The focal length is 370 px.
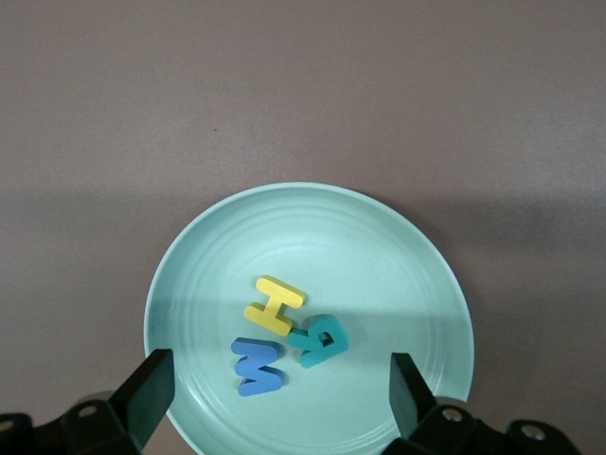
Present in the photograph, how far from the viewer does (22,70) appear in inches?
9.98

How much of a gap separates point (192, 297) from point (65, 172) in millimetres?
128

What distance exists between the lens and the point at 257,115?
23.4 cm

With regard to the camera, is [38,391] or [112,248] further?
[38,391]

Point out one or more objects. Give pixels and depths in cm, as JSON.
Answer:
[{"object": "teal letter", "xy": [320, 340], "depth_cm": 23.3}, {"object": "blue letter", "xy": [258, 365], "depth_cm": 24.2}]

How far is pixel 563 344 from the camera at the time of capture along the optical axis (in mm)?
222

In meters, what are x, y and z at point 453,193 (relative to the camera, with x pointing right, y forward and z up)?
(0.089, 0.222, 0.023)

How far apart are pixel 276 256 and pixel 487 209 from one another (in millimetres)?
133

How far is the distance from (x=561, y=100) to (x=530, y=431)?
191mm

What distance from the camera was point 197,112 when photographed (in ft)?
0.78

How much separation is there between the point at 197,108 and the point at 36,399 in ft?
0.84

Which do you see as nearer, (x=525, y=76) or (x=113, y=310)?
(x=525, y=76)

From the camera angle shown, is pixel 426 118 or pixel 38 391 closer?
pixel 426 118

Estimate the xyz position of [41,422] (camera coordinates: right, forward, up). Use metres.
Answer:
(-0.206, 0.284, -0.149)

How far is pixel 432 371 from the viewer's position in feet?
0.73

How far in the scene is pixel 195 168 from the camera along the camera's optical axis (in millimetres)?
243

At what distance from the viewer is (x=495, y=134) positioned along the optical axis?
0.704 ft

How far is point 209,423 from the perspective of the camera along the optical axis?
0.25 meters
